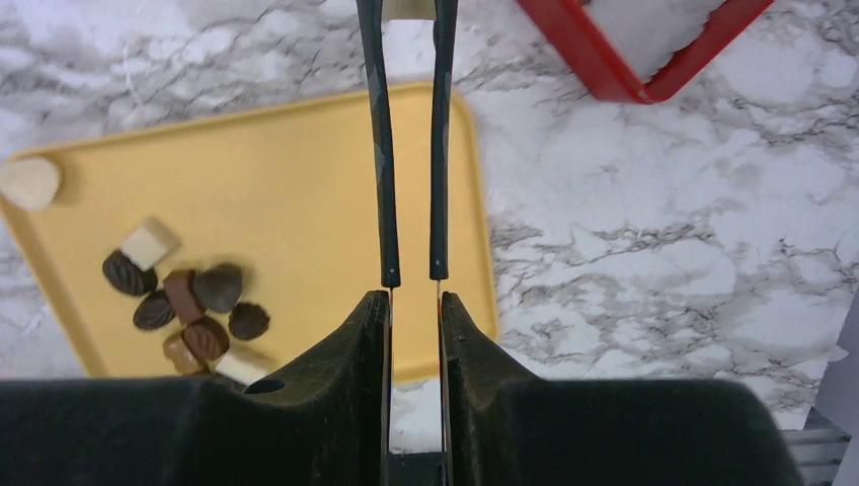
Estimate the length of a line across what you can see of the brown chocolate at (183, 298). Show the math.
Real size ≈ 3.7 cm
Edge pixels: (176, 270), (190, 322)
Apparent size = √((190 - 176)² + (322 - 270)²) = 54 px
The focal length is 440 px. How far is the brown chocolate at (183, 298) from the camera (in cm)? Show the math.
Distance = focal length · real size / apparent size = 440 · 3.7 / 54 = 30.1 cm
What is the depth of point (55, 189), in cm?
26.8
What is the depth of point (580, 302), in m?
0.36
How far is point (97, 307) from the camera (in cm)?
31.4
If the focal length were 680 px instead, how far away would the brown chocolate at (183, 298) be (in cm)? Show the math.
Distance = focal length · real size / apparent size = 680 · 3.7 / 54 = 46.6 cm
